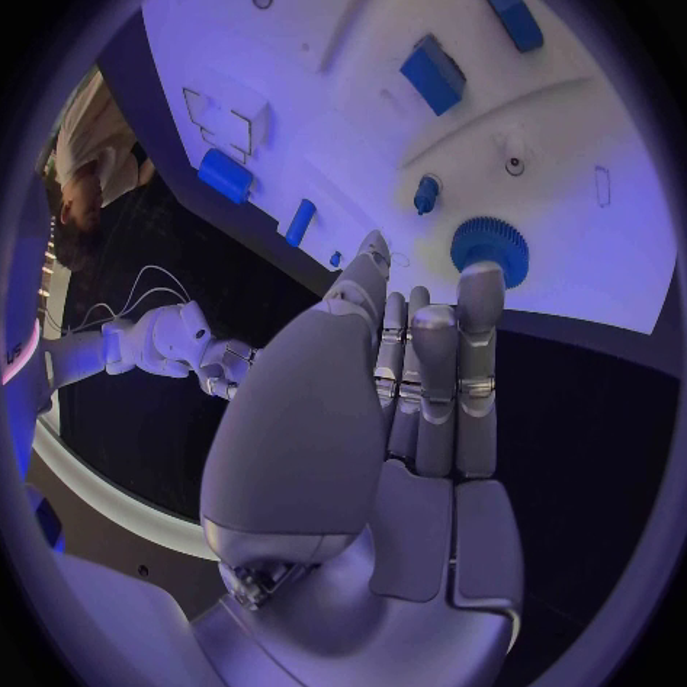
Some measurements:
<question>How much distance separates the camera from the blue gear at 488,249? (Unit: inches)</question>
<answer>Roughly 4.2 inches.</answer>
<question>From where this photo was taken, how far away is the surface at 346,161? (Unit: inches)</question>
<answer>Its depth is about 4.8 inches.</answer>
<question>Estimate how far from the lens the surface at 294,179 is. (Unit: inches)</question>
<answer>Around 5.9 inches.</answer>
